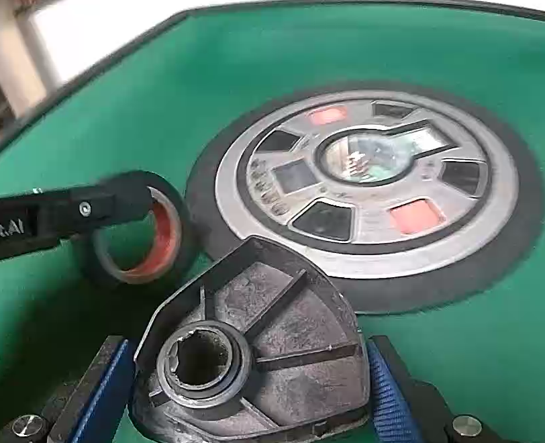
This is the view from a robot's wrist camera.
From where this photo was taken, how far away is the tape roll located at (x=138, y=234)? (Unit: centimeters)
24.7 centimeters
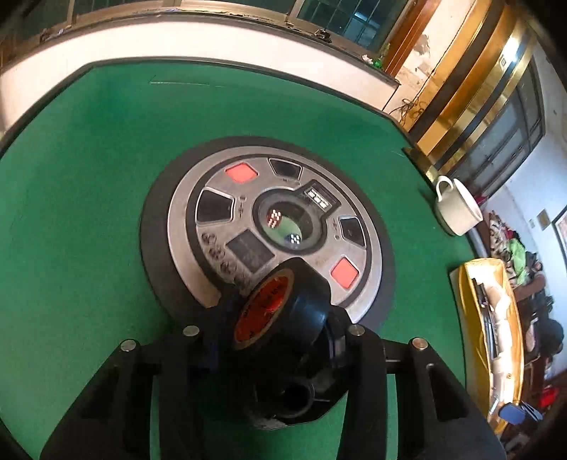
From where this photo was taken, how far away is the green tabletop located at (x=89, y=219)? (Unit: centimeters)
11.6 centimeters
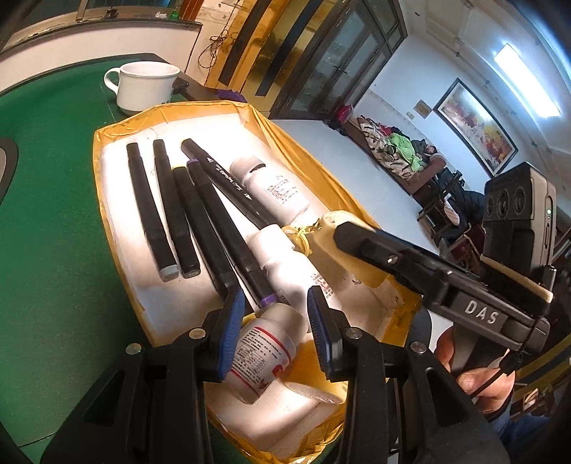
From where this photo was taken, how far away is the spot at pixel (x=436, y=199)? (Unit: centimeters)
252.3 centimeters
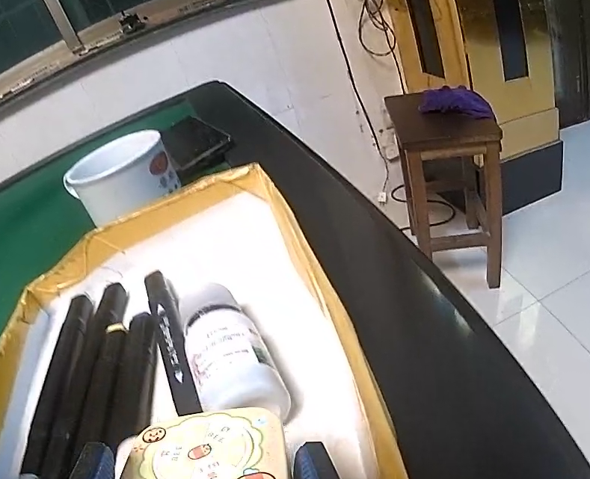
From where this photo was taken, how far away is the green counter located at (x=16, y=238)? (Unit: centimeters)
46.0 centimeters
